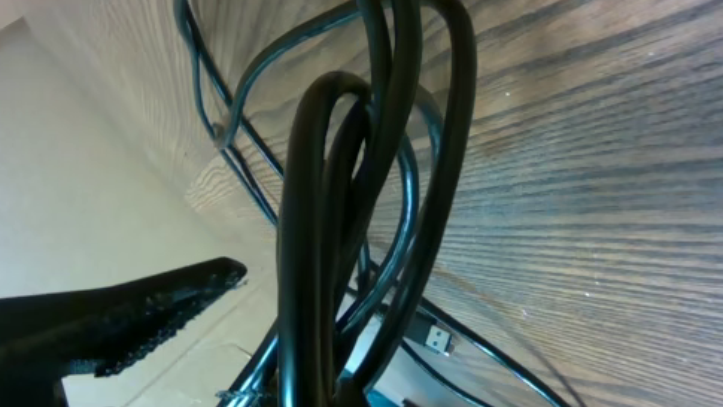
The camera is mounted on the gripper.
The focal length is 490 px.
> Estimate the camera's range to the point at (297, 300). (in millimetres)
Looks like 71 millimetres.
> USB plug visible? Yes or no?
Yes
